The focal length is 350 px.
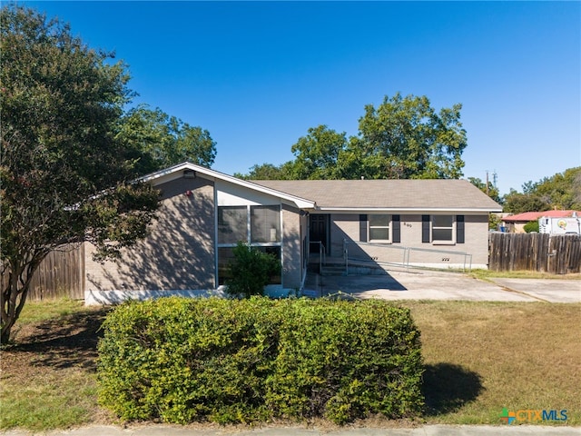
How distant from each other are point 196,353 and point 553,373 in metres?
5.25

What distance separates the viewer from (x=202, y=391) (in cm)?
385

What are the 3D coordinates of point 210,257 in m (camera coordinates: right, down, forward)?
(-2.26, 1.11, 9.91)

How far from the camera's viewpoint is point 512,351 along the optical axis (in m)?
6.22

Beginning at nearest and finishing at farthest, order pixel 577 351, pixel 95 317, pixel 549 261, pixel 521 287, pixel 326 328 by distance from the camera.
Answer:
pixel 326 328
pixel 577 351
pixel 95 317
pixel 521 287
pixel 549 261

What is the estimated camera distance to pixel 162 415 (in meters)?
3.94

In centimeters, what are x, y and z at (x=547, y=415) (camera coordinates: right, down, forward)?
(300, 230, 411)

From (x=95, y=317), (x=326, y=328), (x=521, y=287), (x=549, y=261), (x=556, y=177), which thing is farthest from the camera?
(x=556, y=177)

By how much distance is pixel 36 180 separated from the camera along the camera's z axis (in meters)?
5.44

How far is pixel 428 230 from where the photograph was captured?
16.2m

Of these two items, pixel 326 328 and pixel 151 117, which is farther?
pixel 151 117

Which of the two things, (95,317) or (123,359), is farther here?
(95,317)

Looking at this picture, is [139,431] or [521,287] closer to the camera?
[139,431]

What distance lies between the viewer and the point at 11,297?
6.49 meters

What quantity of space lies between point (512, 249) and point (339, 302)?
47.4ft

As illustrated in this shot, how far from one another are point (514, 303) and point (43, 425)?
416 inches

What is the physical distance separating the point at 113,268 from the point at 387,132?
85.4ft

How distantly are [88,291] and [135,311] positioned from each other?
23.4 feet

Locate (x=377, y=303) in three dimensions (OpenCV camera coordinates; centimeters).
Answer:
(105, 104, 427)

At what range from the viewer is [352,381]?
382 cm

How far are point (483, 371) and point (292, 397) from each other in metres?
3.34

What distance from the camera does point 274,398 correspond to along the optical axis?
3.84 meters

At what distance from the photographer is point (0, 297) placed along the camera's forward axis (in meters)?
6.32
